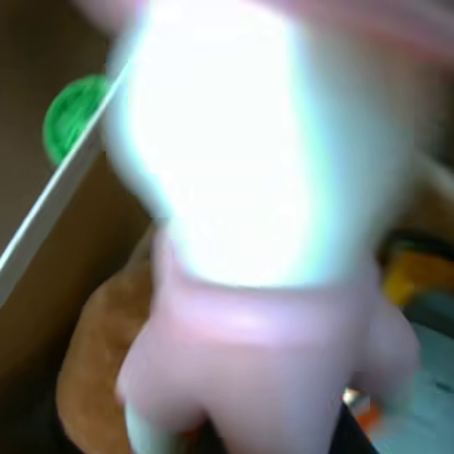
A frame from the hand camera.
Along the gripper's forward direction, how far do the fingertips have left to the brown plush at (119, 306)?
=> That'd be 3.0 inches.
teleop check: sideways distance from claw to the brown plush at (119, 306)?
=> Roughly 2.4 inches to the left.
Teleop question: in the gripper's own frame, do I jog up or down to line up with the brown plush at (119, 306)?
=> You'd move down.
